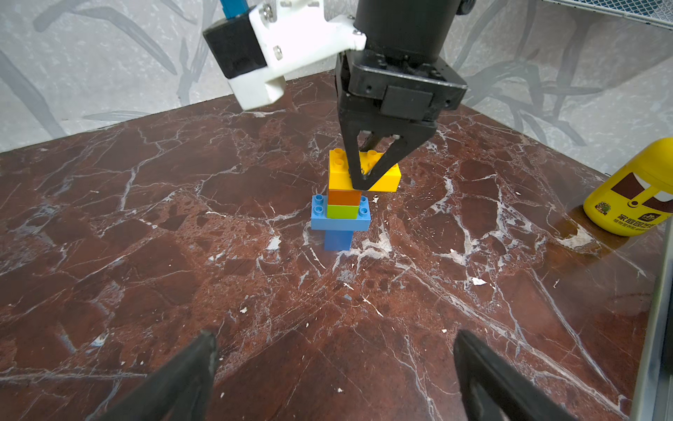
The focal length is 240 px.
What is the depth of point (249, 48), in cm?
13.8
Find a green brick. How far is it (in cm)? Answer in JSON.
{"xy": [337, 211], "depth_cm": 24.2}
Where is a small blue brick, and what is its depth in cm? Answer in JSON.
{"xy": [337, 239], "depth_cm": 28.0}
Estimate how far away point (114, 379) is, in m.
0.195
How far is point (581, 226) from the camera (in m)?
0.353
